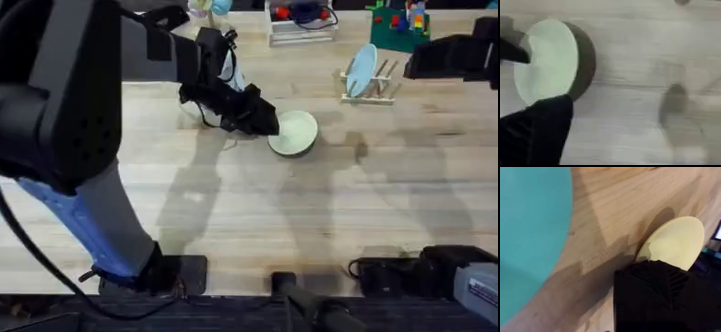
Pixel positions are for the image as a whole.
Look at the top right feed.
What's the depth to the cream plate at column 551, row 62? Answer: I'd estimate 44.8 cm.
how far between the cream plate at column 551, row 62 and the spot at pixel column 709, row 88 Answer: 19.8 cm or so.
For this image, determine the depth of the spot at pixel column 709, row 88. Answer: Around 41.6 cm.
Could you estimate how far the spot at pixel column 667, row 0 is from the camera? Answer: I'd estimate 43.3 cm.
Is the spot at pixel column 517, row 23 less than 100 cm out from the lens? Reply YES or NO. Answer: YES
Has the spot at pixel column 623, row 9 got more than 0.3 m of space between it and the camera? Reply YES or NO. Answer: YES
